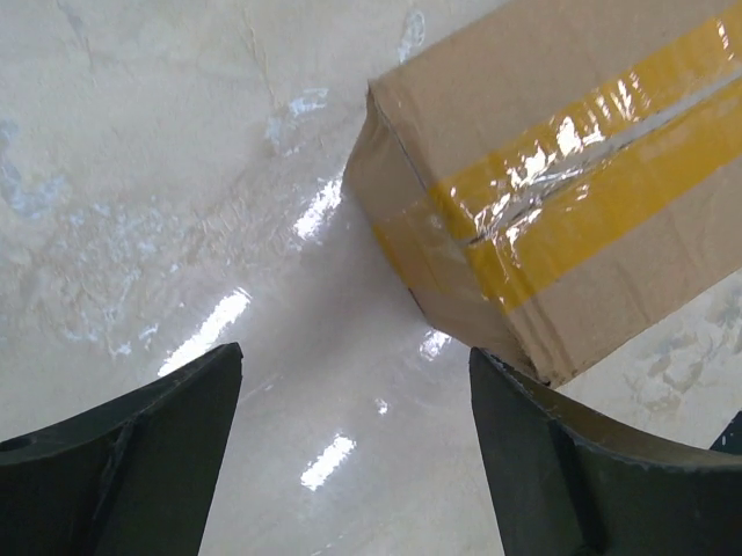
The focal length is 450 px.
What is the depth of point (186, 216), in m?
0.257
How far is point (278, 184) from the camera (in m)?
0.263
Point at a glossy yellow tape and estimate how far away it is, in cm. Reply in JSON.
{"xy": [634, 184], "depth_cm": 13.8}
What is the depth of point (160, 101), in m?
0.254
